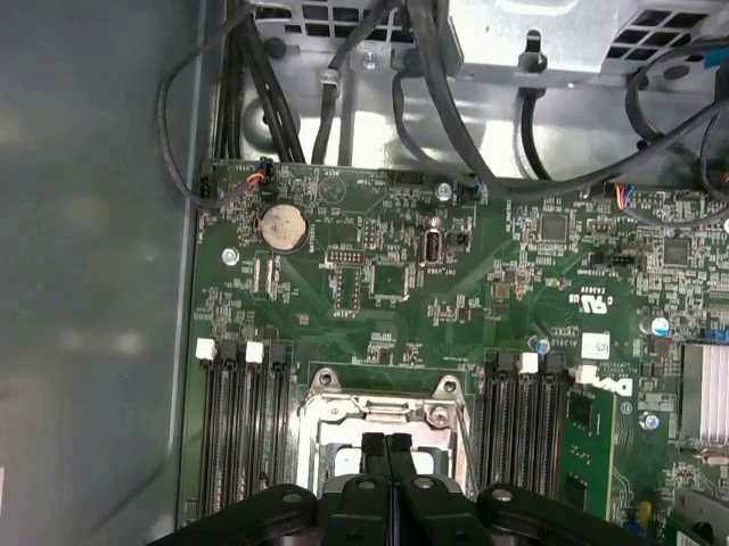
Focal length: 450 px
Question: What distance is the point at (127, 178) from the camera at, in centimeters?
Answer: 15 cm

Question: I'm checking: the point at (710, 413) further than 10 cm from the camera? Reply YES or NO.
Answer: YES

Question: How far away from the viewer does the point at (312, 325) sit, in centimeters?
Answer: 20 cm

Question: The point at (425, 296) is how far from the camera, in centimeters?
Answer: 20 cm

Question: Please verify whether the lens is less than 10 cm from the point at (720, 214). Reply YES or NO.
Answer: NO

